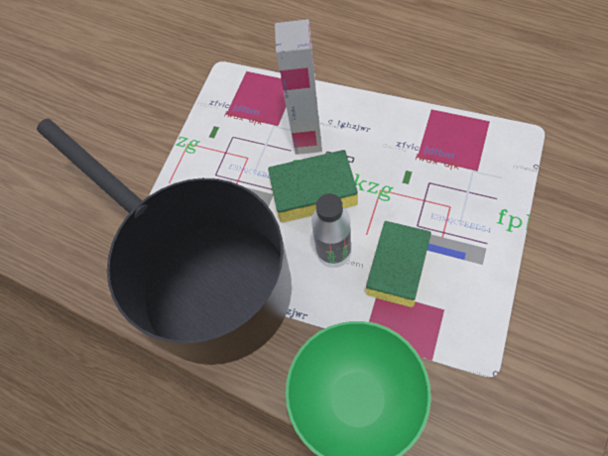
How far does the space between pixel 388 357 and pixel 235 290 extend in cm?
21.0

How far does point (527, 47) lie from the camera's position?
2.852 feet

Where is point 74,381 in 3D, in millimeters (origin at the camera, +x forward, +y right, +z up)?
(1368, -550, -368)

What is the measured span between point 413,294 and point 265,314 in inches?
7.10

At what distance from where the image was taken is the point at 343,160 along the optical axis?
0.765 metres

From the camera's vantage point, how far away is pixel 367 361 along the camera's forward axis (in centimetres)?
67.6

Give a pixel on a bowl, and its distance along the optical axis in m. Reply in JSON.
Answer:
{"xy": [358, 395], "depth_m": 0.664}

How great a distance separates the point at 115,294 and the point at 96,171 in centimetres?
15.6

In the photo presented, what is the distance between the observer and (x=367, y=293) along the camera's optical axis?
71.0cm

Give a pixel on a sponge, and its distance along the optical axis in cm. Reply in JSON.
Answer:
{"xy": [398, 263], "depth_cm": 69.8}

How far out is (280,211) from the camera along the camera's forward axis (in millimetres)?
742

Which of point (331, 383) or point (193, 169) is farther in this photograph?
point (193, 169)

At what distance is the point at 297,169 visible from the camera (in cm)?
76.5

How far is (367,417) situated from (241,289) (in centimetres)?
22.0

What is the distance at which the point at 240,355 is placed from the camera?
683mm

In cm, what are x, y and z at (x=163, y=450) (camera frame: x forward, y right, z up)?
(128.0, -31.7, -50.0)

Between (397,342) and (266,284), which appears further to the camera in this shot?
(266,284)

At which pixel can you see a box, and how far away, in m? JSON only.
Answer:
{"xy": [299, 84], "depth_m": 0.684}

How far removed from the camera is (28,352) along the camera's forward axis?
1.410 m
